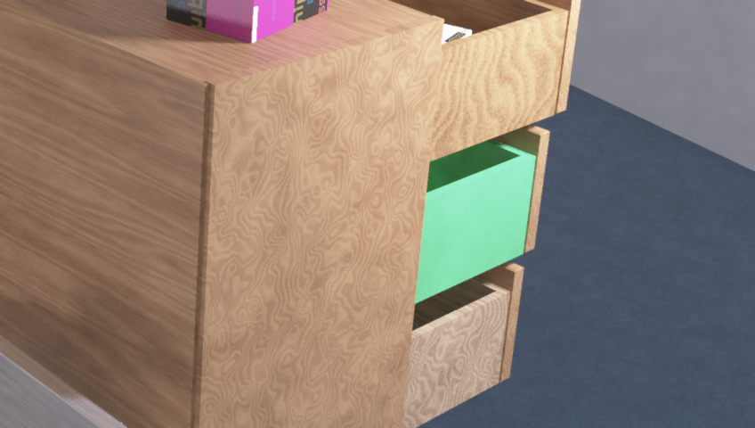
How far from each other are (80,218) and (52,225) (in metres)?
0.03

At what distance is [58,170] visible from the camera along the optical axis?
3.756 ft

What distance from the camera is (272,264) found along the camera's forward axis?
112.2 centimetres

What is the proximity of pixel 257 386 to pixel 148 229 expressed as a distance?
0.14 m

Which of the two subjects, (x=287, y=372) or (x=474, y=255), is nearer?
(x=287, y=372)

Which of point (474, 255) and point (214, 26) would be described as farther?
point (474, 255)

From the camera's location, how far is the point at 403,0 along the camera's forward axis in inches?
55.64

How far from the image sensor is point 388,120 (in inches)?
45.80

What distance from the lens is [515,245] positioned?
4.502 feet

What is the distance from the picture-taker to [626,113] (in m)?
4.64

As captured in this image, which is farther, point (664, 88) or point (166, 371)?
point (664, 88)

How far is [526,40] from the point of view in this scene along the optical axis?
4.217 ft

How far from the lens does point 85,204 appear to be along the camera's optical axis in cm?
113.4

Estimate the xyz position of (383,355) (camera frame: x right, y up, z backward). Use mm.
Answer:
(4, -103, -1255)

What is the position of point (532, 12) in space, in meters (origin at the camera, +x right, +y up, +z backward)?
(0.120, 0.155, -1.327)

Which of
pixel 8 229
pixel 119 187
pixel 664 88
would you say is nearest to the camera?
pixel 119 187

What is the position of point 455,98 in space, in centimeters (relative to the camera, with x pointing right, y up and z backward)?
(5.6, 8.3, -124.1)

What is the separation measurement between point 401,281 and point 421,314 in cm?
21.9

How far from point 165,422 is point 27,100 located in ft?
0.76

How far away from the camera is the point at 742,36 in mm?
4287

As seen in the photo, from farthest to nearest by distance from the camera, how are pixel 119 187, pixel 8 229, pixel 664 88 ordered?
pixel 664 88
pixel 8 229
pixel 119 187

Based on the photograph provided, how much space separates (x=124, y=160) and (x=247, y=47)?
4.19 inches

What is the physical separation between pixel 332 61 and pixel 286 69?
0.04 metres
